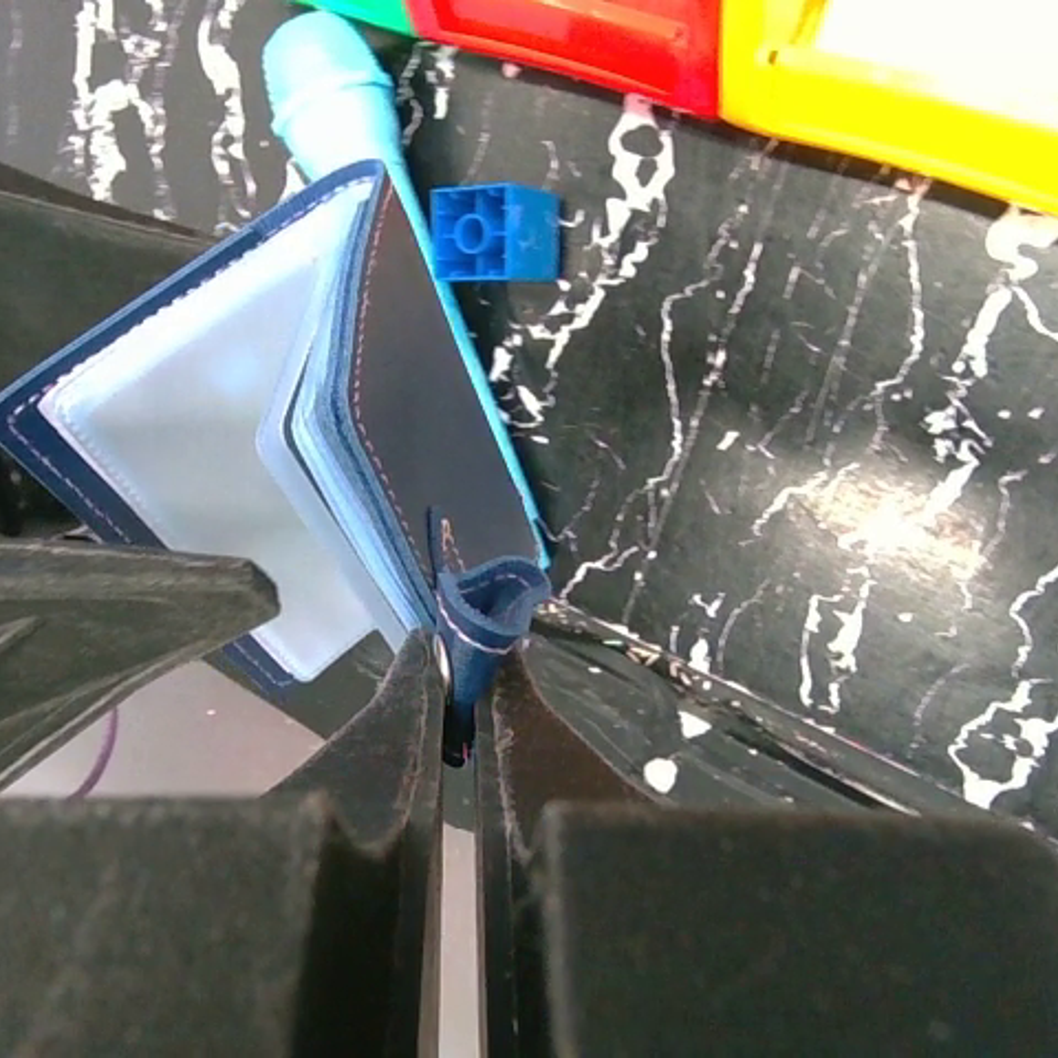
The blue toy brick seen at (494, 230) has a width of 3.2 centimeters.
